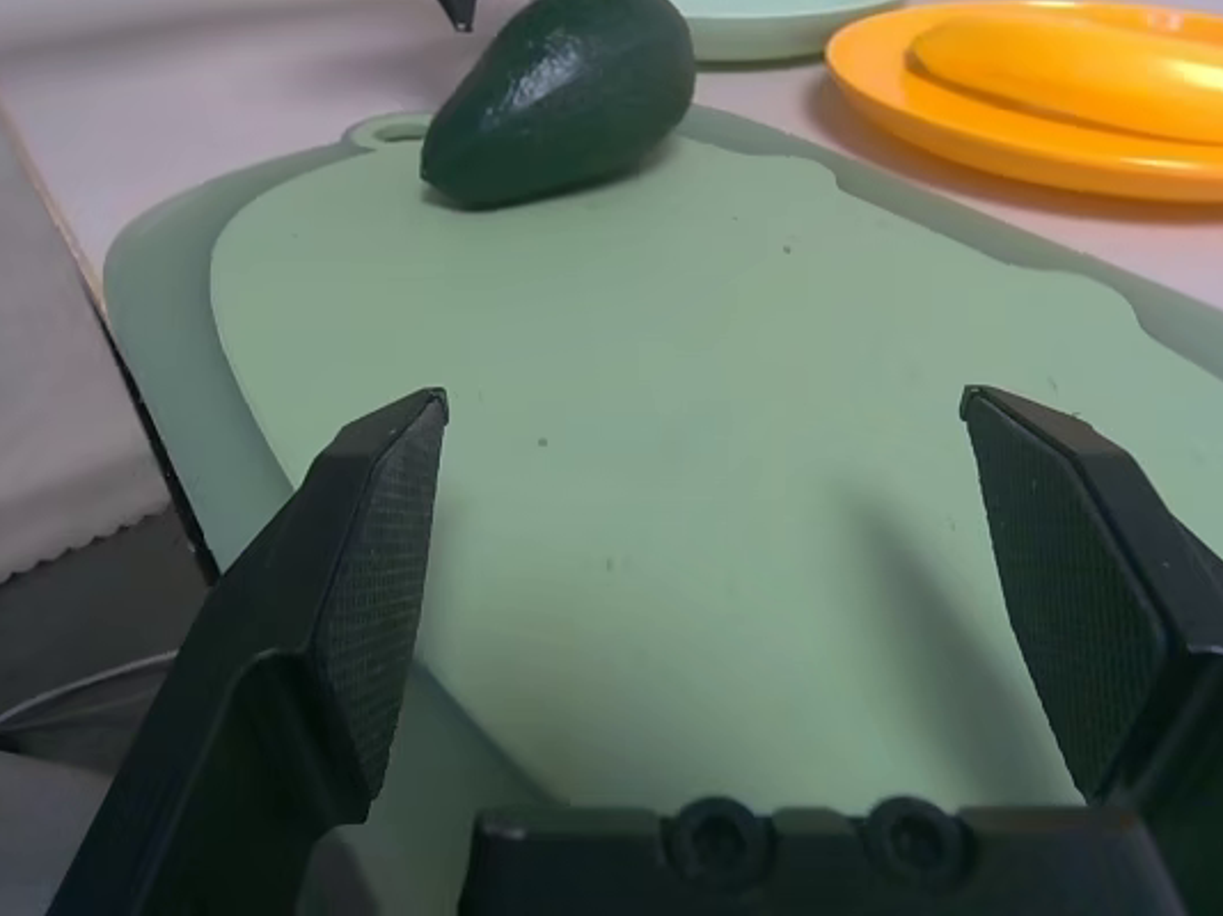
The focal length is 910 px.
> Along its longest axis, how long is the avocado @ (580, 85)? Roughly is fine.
9 centimeters
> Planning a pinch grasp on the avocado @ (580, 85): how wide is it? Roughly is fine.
5 centimeters
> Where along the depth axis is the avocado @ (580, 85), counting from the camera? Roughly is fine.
26 centimeters
